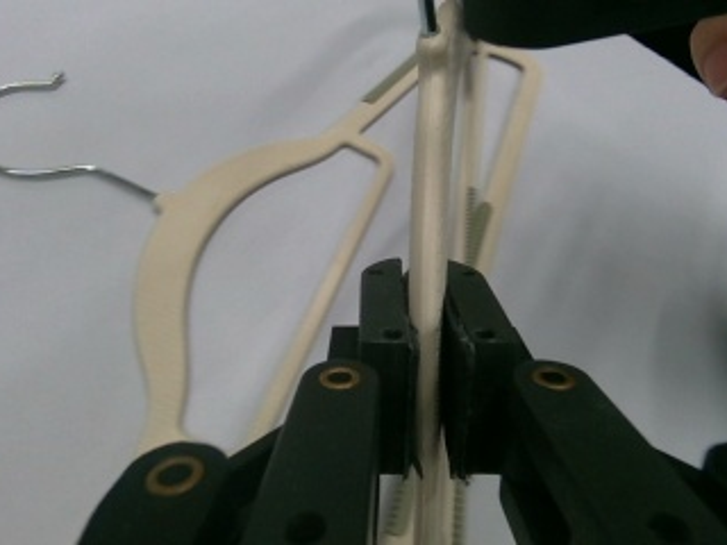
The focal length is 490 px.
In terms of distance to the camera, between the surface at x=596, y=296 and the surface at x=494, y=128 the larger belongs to the surface at x=494, y=128.
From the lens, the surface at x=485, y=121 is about 26.6 cm away.
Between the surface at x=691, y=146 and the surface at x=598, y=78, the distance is 7.3 cm.
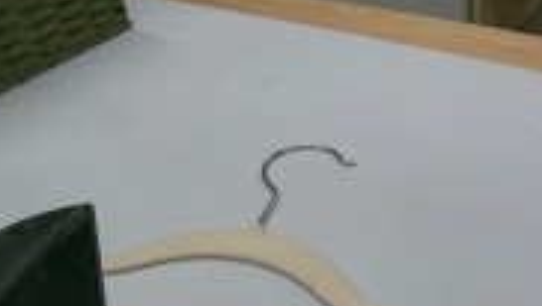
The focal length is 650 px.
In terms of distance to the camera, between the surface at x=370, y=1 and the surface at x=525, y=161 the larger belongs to the surface at x=370, y=1.
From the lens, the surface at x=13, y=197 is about 39.1 cm away.
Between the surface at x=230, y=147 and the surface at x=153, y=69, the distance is 13.5 cm.
